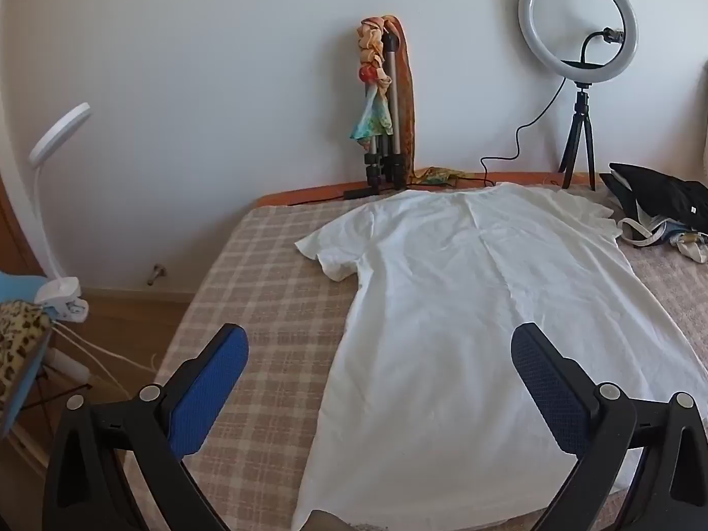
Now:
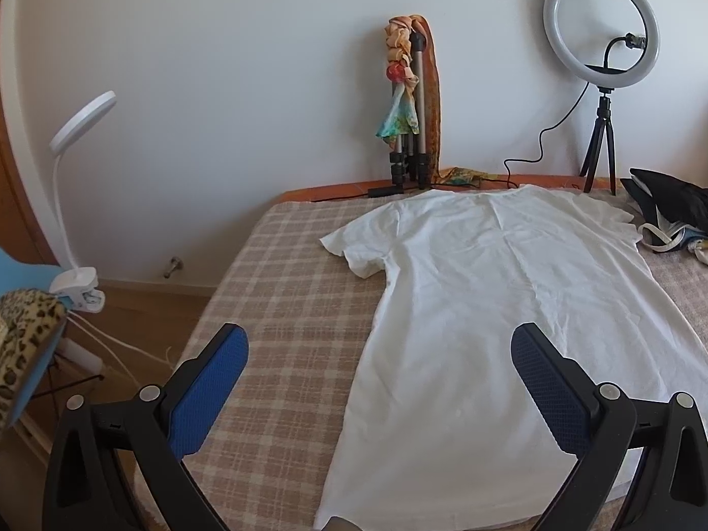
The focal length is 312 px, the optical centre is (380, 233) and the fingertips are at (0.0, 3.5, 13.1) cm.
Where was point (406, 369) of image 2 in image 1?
[379, 372]
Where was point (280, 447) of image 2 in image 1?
[258, 451]
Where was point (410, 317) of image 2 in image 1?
[383, 320]
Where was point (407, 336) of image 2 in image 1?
[380, 339]
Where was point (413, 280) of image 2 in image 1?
[387, 282]
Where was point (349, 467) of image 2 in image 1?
[325, 470]
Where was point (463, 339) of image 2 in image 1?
[438, 341]
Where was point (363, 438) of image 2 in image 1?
[337, 442]
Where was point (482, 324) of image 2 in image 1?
[457, 325]
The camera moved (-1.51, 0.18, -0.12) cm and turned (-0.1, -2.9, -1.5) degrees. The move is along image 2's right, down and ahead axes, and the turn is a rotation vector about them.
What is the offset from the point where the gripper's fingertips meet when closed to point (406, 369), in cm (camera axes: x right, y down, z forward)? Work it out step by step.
Match in image 1: (379, 372)
Lens distortion: too large to triangulate
Estimated depth ≈ 27.9 cm
Right of the camera ≈ 2.5 cm
Down from the camera ≈ 13.0 cm
From the fingertips = (right, down, depth) - fingertips = (2.5, 13.0, 27.9) - (0.0, 3.5, 13.1) = (2.5, 9.5, 14.8) cm
Between the fingers? no
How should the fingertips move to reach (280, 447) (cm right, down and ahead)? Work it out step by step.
Match in image 1: (258, 451)
Lens distortion: too large to triangulate
Estimated depth ≈ 21.9 cm
Right of the camera ≈ -8.9 cm
Down from the camera ≈ 19.1 cm
From the fingertips = (right, down, depth) - fingertips = (-8.9, 19.1, 21.9) - (0.0, 3.5, 13.1) = (-8.9, 15.6, 8.8) cm
Between the fingers? no
